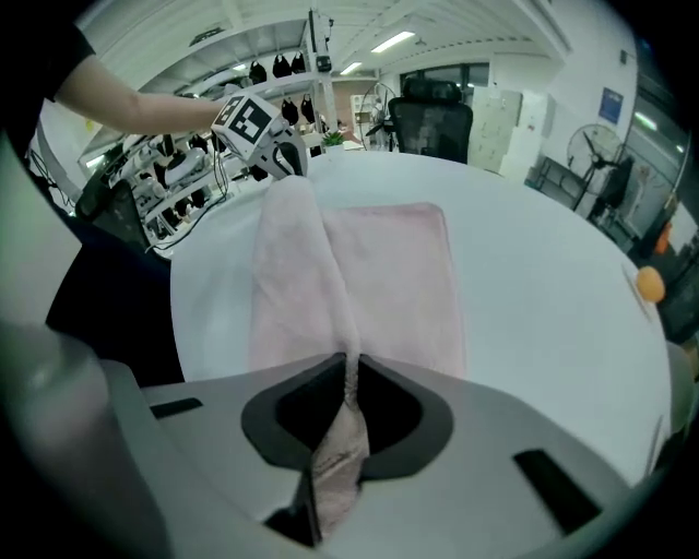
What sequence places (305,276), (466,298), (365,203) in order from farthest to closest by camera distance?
(365,203), (305,276), (466,298)

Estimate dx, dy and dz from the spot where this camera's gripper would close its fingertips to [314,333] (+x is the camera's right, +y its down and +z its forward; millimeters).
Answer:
(-25, -6, 23)

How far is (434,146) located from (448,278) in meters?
1.069

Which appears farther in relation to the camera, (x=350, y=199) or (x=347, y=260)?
(x=350, y=199)

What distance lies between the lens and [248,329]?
12.8 cm

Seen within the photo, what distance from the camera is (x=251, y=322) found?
0.439 ft

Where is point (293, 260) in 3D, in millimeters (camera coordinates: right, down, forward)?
(-58, -16, 155)

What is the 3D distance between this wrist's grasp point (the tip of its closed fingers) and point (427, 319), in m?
0.073

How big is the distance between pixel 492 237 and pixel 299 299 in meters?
0.226

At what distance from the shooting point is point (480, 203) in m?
0.212

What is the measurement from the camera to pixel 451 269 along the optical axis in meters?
0.140

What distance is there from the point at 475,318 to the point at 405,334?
2.24 inches

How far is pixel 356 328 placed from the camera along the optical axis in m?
0.131

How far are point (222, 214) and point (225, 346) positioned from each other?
13.25 inches

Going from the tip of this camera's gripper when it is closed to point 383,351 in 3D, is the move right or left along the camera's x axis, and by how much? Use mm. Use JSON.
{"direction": "right", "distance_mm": 31}

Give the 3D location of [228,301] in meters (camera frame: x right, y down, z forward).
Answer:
(-0.132, 0.028, 0.151)

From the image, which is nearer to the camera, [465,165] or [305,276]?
[305,276]

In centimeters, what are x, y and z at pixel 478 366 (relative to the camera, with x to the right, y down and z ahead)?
(8.6, 6.1, 8.7)

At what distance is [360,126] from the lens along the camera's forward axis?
12.614 ft

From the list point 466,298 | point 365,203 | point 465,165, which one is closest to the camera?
point 466,298

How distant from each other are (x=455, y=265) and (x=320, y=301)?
0.130 metres

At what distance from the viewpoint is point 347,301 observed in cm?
14.1

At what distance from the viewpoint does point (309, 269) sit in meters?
0.152

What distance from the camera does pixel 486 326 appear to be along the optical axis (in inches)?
4.02

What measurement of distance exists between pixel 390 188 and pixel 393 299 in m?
0.216

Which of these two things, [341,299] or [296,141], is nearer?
[341,299]
